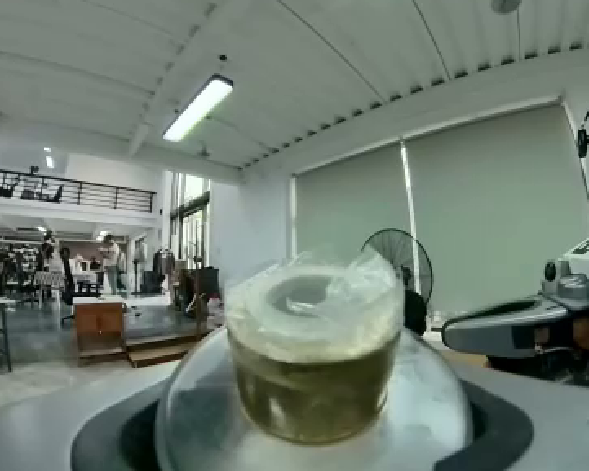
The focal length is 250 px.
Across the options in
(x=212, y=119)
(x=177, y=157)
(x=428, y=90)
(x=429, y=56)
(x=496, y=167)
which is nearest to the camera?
(x=429, y=56)

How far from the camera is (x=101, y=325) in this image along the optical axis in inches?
97.41

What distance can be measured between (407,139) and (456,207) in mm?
998

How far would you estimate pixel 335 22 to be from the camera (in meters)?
1.501

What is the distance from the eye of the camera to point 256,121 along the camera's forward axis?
292.9 centimetres

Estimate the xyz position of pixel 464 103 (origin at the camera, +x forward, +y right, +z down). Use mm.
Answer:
(2014, 1711, -1365)

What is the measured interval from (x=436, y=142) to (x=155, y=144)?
3.777 meters

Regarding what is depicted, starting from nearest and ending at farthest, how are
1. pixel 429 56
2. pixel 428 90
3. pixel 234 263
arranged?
pixel 429 56 < pixel 428 90 < pixel 234 263

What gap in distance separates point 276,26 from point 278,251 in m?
2.867

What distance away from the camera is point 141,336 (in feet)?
9.752

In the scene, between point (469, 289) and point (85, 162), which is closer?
point (469, 289)

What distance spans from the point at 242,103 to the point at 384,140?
5.548 feet

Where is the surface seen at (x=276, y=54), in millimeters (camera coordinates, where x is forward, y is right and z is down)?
(1844, -172, -1556)

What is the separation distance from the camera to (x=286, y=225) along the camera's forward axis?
3709mm

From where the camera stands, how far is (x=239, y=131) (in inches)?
123.91

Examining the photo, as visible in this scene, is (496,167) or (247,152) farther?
(247,152)

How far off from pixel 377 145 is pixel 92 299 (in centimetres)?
403.8

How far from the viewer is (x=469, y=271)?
2.159m

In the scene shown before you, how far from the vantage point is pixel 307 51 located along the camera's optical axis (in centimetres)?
181.5

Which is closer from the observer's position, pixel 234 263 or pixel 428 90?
pixel 428 90

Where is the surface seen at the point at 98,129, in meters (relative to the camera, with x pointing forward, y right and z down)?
(2.663, -2.595, -1.393)

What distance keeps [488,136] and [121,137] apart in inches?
179.68

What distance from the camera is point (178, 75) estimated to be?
1.956m
